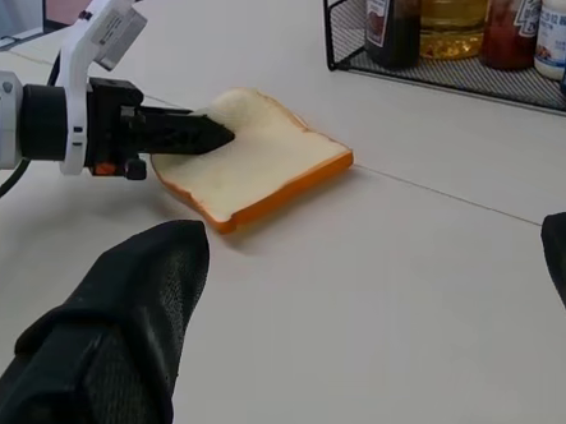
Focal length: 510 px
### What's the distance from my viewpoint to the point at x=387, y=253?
about 305 millimeters

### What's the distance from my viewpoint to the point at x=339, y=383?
about 239 millimeters

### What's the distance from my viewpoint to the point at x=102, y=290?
about 72 millimeters

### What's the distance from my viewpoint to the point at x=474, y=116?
about 416 millimeters

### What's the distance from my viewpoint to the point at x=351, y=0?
about 500 millimeters

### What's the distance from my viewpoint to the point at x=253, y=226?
about 338 millimeters

